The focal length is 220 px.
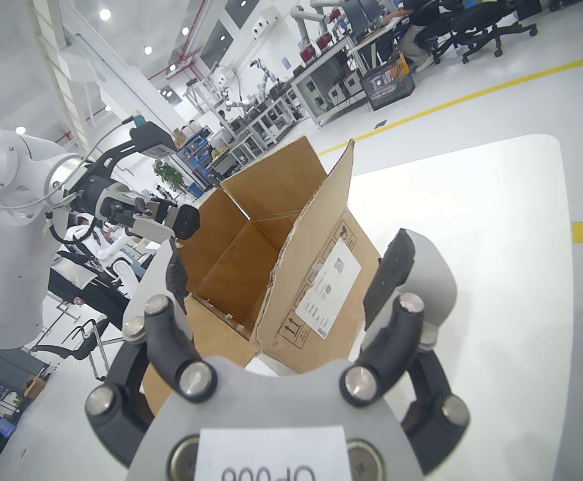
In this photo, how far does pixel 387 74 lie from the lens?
2505mm

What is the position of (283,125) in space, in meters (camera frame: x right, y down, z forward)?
(0.048, -2.881, 5.505)

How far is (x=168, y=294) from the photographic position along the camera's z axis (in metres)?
0.086

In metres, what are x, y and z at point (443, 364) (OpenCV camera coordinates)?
(0.205, 0.159, 0.262)

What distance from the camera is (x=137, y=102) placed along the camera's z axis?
191.47 inches

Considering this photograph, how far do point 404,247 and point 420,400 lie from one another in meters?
0.055

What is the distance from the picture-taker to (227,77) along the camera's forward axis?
5.680 metres

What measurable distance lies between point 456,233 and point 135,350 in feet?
1.505

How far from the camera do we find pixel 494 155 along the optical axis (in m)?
0.403

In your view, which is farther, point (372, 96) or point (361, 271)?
point (372, 96)

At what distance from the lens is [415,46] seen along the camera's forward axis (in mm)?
2619

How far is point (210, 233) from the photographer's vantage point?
436mm

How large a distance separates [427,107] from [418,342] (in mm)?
2769

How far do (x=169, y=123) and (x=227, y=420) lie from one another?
259.45 inches

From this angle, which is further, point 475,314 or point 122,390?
point 475,314

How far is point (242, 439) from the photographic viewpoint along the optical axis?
48 mm

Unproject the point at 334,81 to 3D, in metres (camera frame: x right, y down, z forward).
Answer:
(0.895, -2.677, 3.571)

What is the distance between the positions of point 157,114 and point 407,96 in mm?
5372

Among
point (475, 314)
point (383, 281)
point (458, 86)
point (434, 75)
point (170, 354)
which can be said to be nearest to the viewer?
point (170, 354)

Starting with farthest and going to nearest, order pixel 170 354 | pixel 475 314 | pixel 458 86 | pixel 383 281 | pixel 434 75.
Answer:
1. pixel 434 75
2. pixel 458 86
3. pixel 475 314
4. pixel 383 281
5. pixel 170 354

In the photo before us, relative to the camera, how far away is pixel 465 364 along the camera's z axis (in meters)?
0.246

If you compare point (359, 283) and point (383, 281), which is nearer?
point (383, 281)

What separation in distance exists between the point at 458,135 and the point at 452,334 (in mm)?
1858
